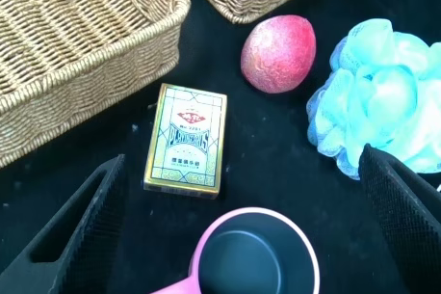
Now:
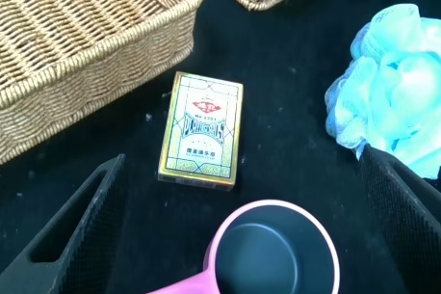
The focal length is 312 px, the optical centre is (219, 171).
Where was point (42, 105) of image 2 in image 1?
[29, 117]
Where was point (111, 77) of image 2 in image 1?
[97, 89]
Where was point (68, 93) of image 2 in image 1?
[55, 106]
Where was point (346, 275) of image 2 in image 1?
[329, 279]
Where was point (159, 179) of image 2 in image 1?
[145, 189]
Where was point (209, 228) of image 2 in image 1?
[193, 236]
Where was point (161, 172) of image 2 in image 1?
[147, 181]
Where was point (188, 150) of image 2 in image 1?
[173, 160]
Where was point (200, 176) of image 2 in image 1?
[185, 185]
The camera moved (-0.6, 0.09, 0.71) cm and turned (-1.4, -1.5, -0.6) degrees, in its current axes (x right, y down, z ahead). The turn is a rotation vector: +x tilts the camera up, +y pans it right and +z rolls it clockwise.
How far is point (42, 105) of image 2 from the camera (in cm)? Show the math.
Match in image 1: (29, 117)
Lens distortion: small
Corrected for the turn = (29, 117) rotated by (1.4, 1.5, 0.6) degrees = (40, 108)
Parallax in y = 108 − 105 = 3 px, too small to triangulate
Estimated depth ≈ 21.5 cm
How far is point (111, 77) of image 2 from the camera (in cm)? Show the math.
Match in image 1: (97, 89)
Lens distortion: small
Corrected for the turn = (97, 89) rotated by (1.4, 1.5, 0.6) degrees = (106, 80)
Parallax in x = 106 − 111 = -5 px, too small to triangulate
Estimated depth ≈ 24.2 cm
